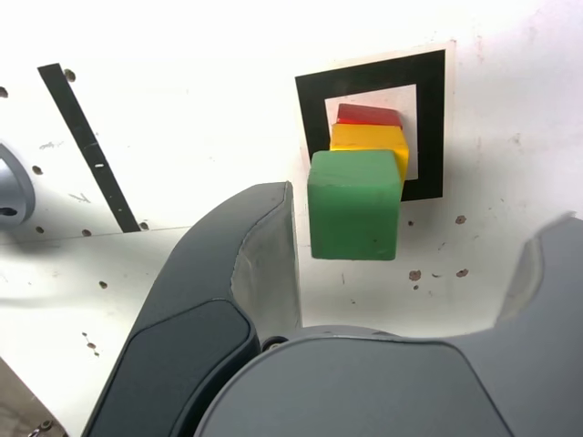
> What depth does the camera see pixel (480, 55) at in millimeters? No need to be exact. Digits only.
221
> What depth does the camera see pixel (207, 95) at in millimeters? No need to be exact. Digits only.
258
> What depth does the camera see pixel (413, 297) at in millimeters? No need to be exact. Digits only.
330
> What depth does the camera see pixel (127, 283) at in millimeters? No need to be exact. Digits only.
372
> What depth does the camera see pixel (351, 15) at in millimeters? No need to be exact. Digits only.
220
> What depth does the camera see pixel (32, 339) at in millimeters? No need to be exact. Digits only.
450
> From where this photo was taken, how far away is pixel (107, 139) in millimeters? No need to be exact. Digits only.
287
